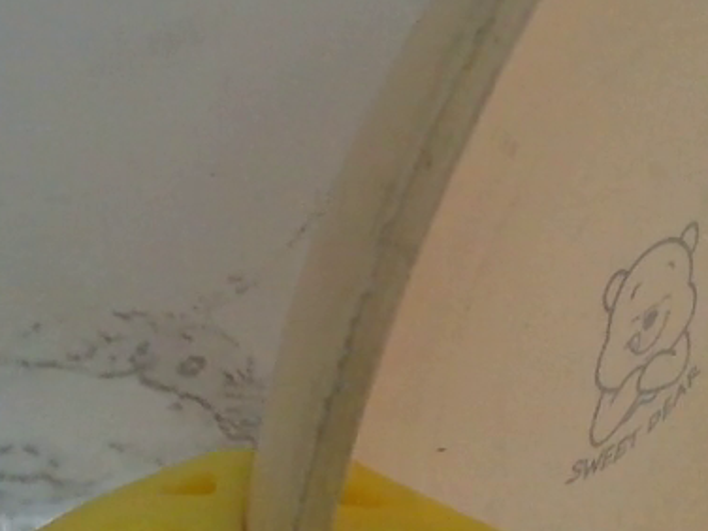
What's the straight distance from pixel (23, 179) over to pixel (68, 353)?
a) 59 millimeters
b) 41 millimeters
c) 28 millimeters
Answer:
c) 28 millimeters
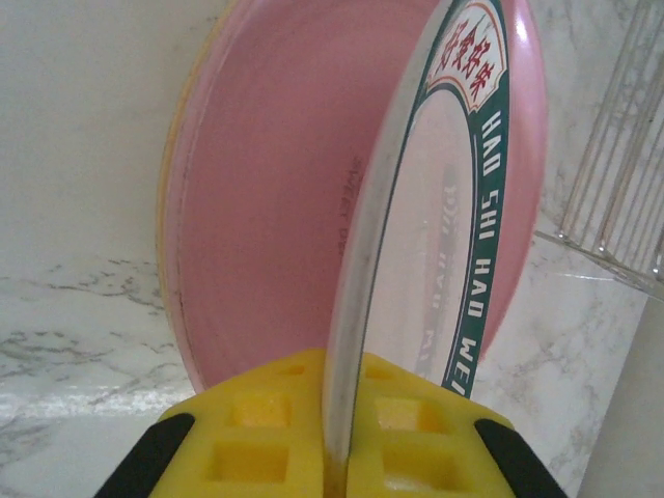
What's the straight distance from pixel (538, 410) over to pixel (411, 414)?
a) 662 millimeters
b) 135 millimeters
c) 390 millimeters
d) 230 millimeters
Answer:
c) 390 millimeters
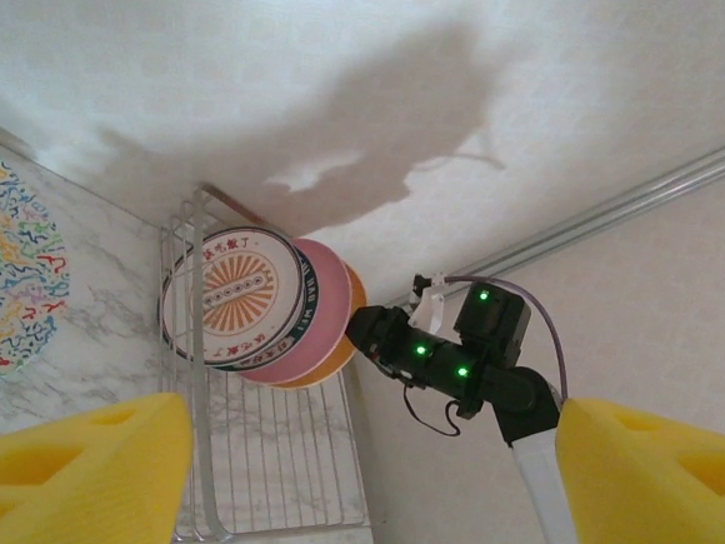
What's the straight distance from pixel (333, 43) over to pixel (180, 53)?
a) 145 millimeters
b) 250 millimeters
c) 429 millimeters
d) 737 millimeters
Answer:
a) 145 millimeters
